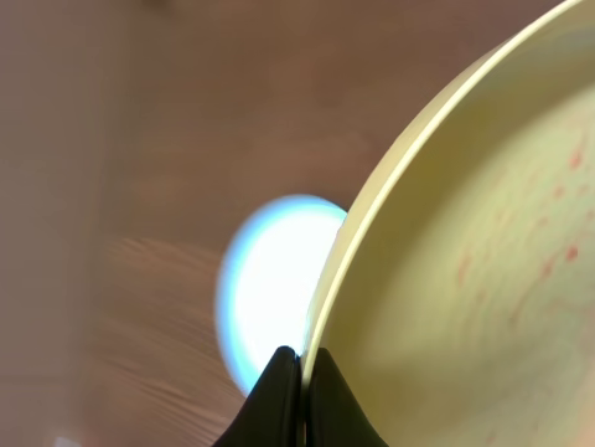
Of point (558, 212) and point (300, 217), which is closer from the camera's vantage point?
point (558, 212)

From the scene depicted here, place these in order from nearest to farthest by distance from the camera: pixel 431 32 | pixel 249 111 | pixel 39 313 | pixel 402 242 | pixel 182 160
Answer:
pixel 402 242, pixel 431 32, pixel 249 111, pixel 182 160, pixel 39 313

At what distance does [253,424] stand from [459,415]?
0.09 m

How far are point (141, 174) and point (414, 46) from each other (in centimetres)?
43.3

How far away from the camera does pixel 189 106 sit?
1.804ft

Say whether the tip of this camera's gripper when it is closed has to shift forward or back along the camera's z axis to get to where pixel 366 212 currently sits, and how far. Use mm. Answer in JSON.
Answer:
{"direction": "back", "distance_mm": 18}

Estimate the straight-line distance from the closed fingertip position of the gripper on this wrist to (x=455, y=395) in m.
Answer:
0.05

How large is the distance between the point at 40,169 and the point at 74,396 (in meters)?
0.35

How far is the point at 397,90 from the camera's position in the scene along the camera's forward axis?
1.099ft

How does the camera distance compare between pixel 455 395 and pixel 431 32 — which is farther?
pixel 431 32

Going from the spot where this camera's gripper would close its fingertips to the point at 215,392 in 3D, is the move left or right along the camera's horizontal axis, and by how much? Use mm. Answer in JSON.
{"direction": "left", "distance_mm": 84}

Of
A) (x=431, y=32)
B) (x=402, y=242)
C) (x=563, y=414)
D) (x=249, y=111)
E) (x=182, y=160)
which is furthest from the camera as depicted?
(x=182, y=160)

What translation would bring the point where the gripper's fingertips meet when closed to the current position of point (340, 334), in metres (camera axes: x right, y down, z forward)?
(0.010, -0.008, 0.001)

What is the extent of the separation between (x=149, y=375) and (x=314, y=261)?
0.29m

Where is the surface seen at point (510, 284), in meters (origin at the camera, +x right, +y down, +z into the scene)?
(0.061, 0.018, 0.114)

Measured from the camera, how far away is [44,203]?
59.1 cm

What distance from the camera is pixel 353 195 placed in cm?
34.3

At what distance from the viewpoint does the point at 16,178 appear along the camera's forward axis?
0.56 meters

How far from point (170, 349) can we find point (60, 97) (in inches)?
16.20

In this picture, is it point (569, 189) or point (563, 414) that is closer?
point (569, 189)

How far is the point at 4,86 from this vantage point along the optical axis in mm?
547

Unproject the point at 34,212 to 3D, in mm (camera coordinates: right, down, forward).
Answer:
(-381, -15, 583)

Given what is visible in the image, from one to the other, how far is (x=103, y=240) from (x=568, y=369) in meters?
0.66

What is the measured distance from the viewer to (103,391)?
562 mm

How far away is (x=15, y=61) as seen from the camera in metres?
0.55

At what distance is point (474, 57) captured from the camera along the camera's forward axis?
0.971ft

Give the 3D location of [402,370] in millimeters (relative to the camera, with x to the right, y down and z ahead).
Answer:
(28, 40, 108)
